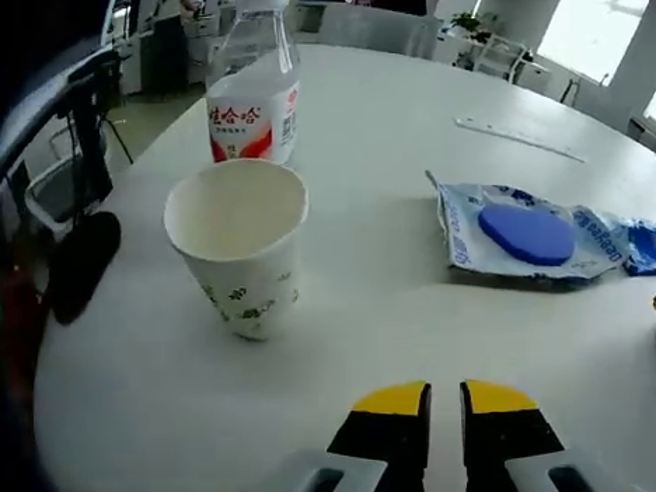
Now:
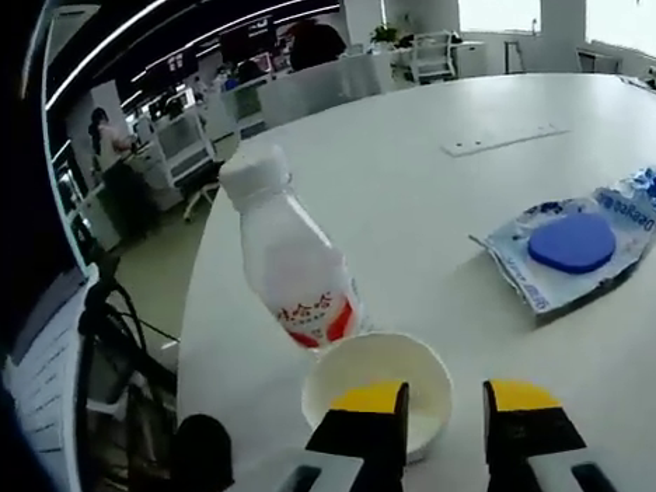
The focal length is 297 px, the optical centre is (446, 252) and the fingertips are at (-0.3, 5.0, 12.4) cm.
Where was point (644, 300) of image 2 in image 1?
[577, 320]
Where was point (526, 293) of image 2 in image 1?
[451, 242]
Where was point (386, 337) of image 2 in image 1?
[280, 168]
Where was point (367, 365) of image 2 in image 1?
[251, 194]
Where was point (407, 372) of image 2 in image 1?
[283, 219]
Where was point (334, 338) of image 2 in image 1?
[240, 157]
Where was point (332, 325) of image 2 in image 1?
[247, 148]
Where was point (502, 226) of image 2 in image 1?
[464, 183]
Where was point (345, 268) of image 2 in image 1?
[287, 102]
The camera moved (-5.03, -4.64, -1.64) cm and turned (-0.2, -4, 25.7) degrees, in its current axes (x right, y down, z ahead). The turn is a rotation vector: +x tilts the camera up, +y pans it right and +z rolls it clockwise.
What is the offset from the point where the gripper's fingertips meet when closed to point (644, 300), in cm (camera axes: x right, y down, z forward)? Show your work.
Match in image 1: (577, 320)
Lens distortion: too large to triangulate
Estimated depth ≈ 23.5 cm
Right of the camera ≈ 18.9 cm
Down from the camera ≈ 4.6 cm
From the fingertips = (right, down, depth) − fingertips = (18.9, 4.6, 23.5) − (-0.3, 5.0, 12.4) = (19.2, -0.4, 11.1) cm
Between the fingers? no
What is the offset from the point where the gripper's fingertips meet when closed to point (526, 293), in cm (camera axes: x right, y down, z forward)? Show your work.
Match in image 1: (451, 242)
Lens distortion: small
Corrected for the turn = (451, 242) rotated by (0.2, 4, -25.7) degrees = (466, 235)
Parallax in x = 466 − 526 = -60 px
Pixels from centre = 466 − 446 = 20 px
Depth = (focal length × move right − pixels from centre × move ahead) ÷ parallax = (297 × (-5.03) − 20 × (-1.64)) ÷ (-60) = (-1493.91 − (-32.8)) ÷ (-60) = -1461.11 ÷ (-60) = 24.4 cm
Right of the camera ≈ 6.7 cm
Down from the camera ≈ 3.5 cm
From the fingertips = (right, down, depth) − fingertips = (6.7, 3.5, 24.4) − (-0.3, 5.0, 12.4) = (7.0, -1.5, 12.0) cm
Between the fingers? no
